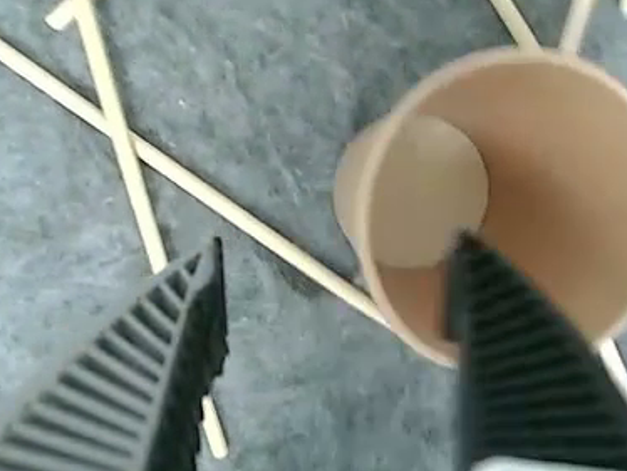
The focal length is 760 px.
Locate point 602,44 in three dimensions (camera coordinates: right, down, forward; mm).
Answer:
(96, -64, 249)

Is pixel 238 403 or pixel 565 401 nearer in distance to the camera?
pixel 565 401

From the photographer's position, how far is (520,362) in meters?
0.102

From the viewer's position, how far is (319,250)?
0.261 metres

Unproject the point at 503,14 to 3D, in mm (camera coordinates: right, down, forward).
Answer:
(63, -73, 245)

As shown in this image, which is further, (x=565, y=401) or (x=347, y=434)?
(x=347, y=434)

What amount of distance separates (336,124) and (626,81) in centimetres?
9.8

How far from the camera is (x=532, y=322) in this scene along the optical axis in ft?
0.357

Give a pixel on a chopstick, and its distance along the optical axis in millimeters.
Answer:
(119,128), 252 millimeters

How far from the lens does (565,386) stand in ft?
0.320

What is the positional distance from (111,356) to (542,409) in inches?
2.20

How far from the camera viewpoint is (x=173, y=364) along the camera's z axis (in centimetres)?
10.3

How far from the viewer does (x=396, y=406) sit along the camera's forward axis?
26.9 centimetres

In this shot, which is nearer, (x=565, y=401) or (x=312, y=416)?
(x=565, y=401)

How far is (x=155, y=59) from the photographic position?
0.251m

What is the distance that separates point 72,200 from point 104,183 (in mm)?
12

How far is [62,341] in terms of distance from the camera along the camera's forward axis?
0.264 m

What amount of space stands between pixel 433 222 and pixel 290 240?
4.9 centimetres
